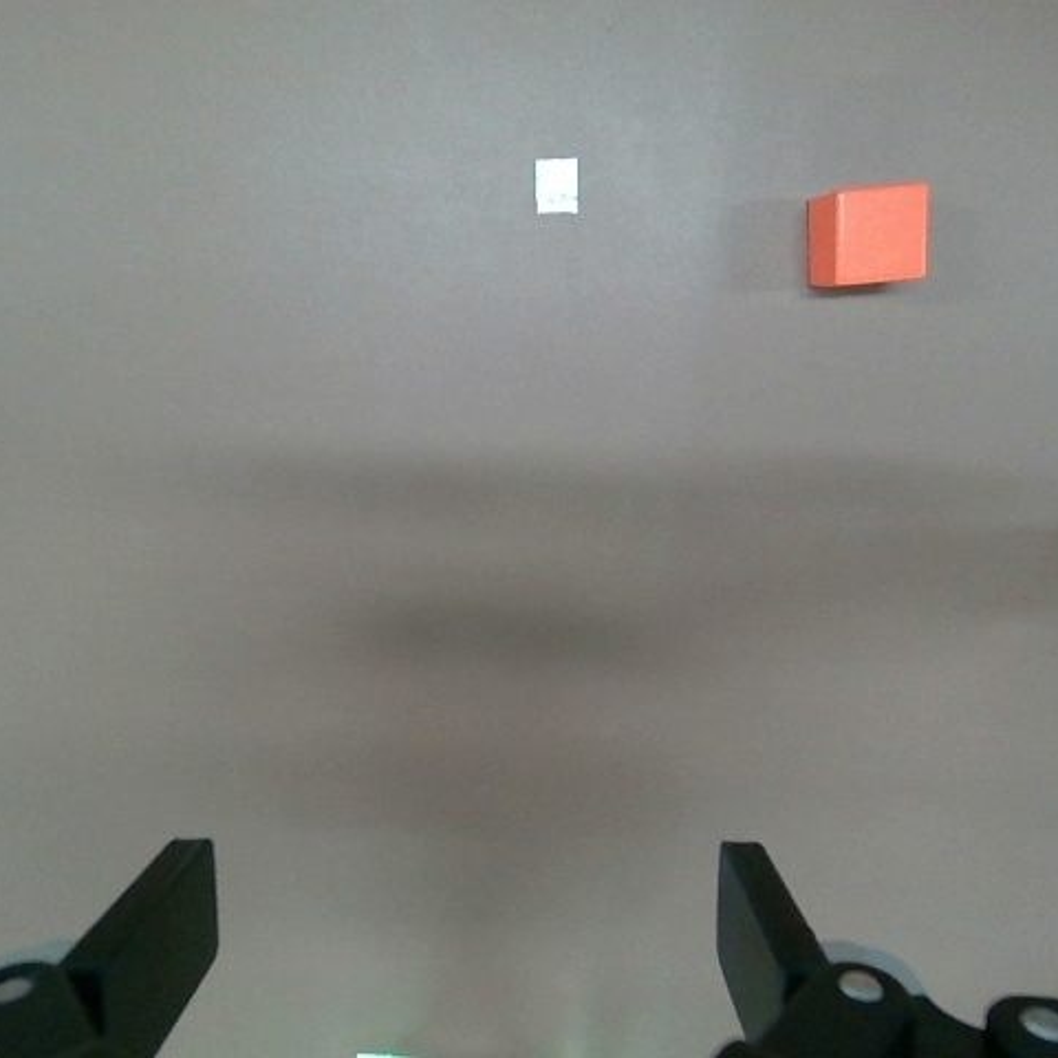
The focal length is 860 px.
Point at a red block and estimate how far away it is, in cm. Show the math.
Position in the image: (865, 230)
Endpoints: (865, 189), (873, 283)
Apparent span = sqrt((873 - 865)**2 + (283 - 189)**2) = 94 px
Physical span ~ 4.9 cm
Depth = focal length * physical span / apparent span = 860 * 4.9 / 94 = 44.8 cm
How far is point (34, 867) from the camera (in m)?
0.619
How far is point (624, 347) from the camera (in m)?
0.515
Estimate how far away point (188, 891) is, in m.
0.138
